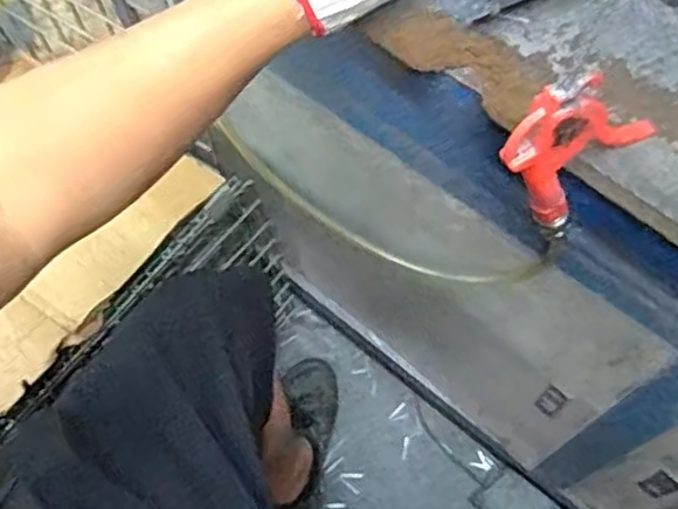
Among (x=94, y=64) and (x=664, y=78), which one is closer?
(x=94, y=64)

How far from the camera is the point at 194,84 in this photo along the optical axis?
0.44 metres

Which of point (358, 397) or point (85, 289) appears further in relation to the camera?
point (358, 397)

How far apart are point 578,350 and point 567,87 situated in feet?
1.27

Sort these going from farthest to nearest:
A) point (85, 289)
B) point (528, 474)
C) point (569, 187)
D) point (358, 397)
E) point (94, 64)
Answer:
point (358, 397)
point (528, 474)
point (85, 289)
point (569, 187)
point (94, 64)

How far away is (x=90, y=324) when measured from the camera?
29.80 inches

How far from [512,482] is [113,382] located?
2.363 feet

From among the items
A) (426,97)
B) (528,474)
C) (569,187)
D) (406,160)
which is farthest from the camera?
(528,474)

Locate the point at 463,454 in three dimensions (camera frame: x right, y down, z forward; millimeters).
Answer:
(204, 328, 1199)

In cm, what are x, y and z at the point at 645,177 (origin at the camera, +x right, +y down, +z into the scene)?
(18.4, -4.6, 43.8)

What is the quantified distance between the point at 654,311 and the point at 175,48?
15.23 inches

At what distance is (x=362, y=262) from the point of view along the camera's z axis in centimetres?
107.8

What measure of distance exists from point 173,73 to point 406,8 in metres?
0.17

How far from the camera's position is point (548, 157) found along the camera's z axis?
0.40 meters

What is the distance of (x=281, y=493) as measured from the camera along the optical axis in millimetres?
1011

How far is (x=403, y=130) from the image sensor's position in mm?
591

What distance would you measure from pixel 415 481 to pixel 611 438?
48.5 centimetres

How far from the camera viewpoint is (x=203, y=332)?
71.3 cm

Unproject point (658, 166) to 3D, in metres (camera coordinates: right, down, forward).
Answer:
(0.194, -0.053, 0.444)

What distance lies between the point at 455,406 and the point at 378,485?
0.718 ft

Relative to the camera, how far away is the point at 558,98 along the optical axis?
36.4 centimetres

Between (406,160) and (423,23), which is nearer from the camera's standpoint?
(423,23)

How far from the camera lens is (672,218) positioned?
1.401 feet
